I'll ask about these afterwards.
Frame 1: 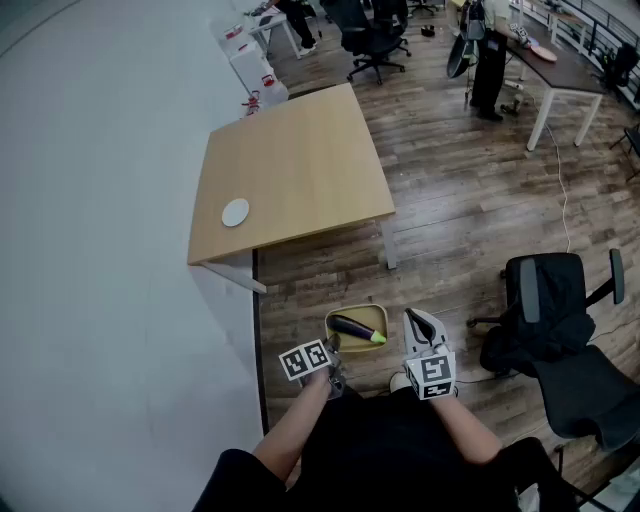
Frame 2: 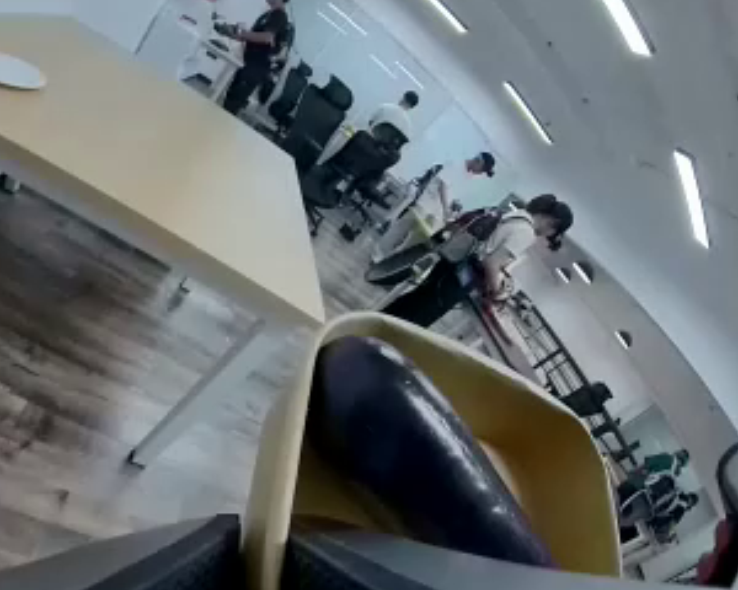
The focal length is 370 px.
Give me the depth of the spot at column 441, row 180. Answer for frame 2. 12.7 feet
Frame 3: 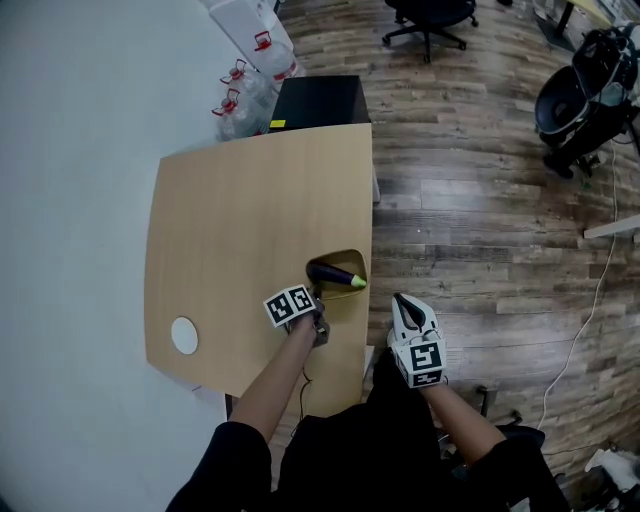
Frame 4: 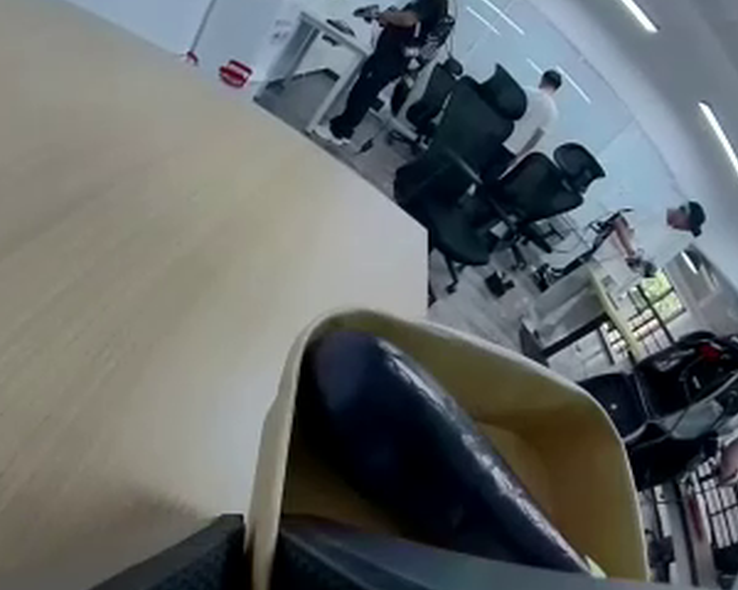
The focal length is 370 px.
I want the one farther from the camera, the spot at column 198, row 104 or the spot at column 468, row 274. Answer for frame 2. the spot at column 468, row 274
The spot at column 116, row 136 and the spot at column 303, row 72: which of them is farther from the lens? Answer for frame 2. the spot at column 303, row 72
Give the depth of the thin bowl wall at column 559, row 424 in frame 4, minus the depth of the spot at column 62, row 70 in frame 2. -1.2 feet
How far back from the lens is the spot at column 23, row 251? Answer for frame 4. 0.5 feet
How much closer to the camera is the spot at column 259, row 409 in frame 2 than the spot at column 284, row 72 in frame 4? 4.8 feet
